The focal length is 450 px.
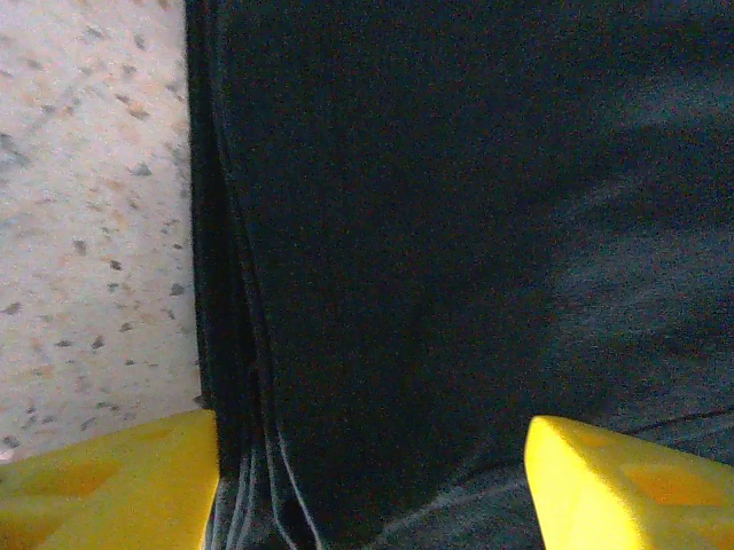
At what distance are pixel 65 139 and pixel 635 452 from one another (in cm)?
11.7

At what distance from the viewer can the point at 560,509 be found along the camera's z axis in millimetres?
78

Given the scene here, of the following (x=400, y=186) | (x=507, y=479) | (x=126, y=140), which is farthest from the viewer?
(x=507, y=479)

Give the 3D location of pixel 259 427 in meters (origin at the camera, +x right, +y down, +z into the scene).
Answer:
(-0.025, 0.036, 0.104)

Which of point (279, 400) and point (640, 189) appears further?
point (640, 189)

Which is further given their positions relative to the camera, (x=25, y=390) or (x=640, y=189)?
(x=640, y=189)

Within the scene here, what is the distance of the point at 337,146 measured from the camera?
4.04 inches

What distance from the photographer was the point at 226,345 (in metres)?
0.10

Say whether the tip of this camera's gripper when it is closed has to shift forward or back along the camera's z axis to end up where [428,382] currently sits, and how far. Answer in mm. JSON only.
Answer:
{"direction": "forward", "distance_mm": 27}

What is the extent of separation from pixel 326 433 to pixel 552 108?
10.4 centimetres

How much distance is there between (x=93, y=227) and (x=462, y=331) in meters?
0.09

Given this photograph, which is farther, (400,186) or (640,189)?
(640,189)

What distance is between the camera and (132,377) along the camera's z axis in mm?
96

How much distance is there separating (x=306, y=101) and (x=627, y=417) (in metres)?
0.14

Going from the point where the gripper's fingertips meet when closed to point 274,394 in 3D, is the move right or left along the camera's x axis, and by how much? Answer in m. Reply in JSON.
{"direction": "left", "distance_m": 0.023}

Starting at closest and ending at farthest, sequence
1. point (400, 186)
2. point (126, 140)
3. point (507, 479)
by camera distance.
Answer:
point (126, 140)
point (400, 186)
point (507, 479)

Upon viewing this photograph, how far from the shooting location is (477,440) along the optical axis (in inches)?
5.02

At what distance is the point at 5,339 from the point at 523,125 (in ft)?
0.42

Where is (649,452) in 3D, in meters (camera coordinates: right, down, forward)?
(0.047, 0.029, 0.073)

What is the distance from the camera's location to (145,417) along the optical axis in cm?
9.8

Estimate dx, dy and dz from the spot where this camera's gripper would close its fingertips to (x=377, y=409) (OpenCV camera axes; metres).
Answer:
(0.002, 0.001, 0.023)

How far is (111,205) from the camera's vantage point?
0.295 feet

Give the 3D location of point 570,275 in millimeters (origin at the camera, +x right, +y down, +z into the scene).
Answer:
(60, 0, 130)

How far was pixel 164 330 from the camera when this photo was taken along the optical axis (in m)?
0.10

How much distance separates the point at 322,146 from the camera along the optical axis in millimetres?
101

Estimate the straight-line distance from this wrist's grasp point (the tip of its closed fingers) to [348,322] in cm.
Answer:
2.9

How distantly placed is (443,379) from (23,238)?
0.10 metres
